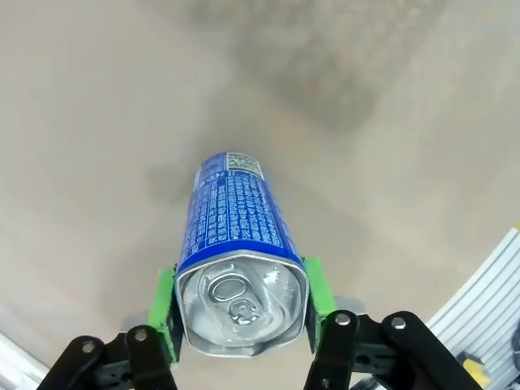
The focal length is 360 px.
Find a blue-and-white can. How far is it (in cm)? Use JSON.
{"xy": [242, 287], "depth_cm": 12.0}
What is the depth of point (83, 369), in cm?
9.0
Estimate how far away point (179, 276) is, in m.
0.118
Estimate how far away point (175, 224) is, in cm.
26.5
